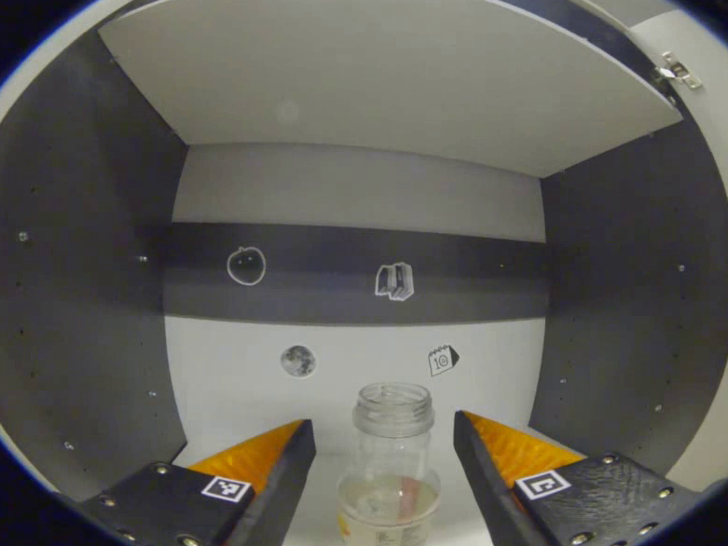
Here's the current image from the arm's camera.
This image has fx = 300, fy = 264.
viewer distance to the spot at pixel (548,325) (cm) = 36.5
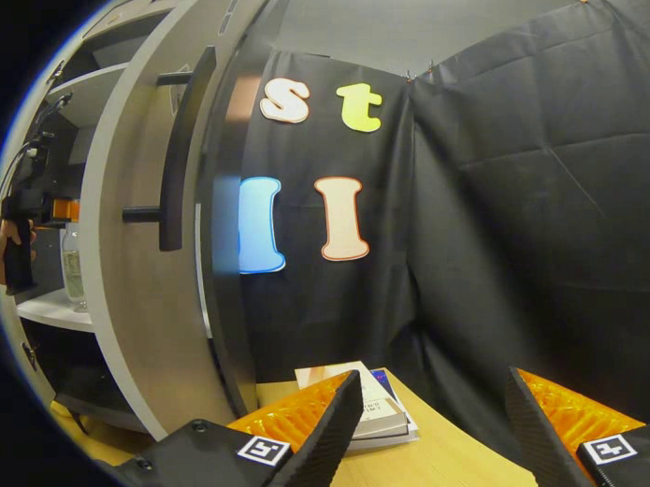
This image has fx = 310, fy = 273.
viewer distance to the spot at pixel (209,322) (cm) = 37.2
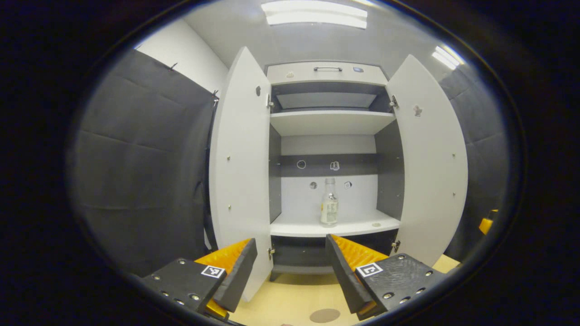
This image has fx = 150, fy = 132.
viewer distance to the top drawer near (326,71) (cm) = 47.6
